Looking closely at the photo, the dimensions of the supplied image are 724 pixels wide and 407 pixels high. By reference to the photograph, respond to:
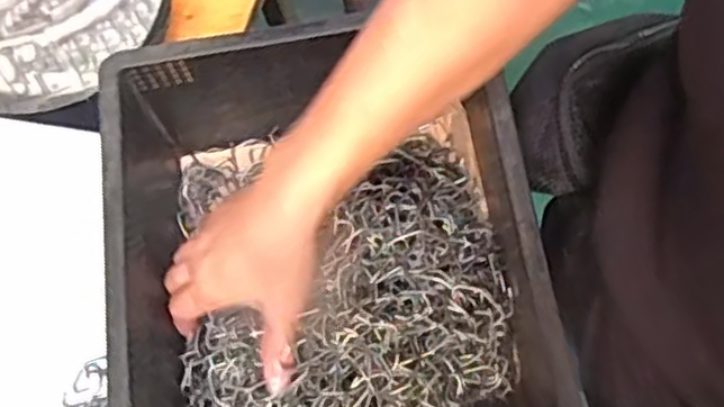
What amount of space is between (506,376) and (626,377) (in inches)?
3.53

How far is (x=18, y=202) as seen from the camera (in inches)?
23.78

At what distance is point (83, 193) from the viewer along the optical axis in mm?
600

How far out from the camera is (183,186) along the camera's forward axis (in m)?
0.57

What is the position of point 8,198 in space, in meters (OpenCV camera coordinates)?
(-0.267, -0.001, 0.607)

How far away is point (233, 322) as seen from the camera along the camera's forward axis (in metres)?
0.48

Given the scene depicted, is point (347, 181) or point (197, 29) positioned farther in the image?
point (197, 29)

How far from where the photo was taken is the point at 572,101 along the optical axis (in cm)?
44.4

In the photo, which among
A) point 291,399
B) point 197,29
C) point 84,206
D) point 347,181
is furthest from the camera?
point 197,29

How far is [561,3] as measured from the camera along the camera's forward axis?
0.37m

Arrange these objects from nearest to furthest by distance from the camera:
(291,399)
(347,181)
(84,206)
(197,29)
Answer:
(347,181) → (291,399) → (84,206) → (197,29)

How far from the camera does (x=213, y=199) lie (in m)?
0.56

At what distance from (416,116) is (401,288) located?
12.2cm

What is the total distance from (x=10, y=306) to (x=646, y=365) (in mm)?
446

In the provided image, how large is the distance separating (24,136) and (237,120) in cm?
18.8

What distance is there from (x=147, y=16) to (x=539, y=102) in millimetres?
440

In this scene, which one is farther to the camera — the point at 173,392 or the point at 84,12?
the point at 84,12

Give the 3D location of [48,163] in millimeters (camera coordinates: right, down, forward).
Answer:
(-240, -28, 616)

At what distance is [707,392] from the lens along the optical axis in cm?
34.3

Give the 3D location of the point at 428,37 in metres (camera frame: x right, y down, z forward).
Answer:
(0.034, -0.080, 0.376)

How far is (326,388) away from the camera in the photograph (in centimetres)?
45.0

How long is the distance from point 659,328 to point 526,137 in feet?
0.53

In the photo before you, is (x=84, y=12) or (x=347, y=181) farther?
(x=84, y=12)
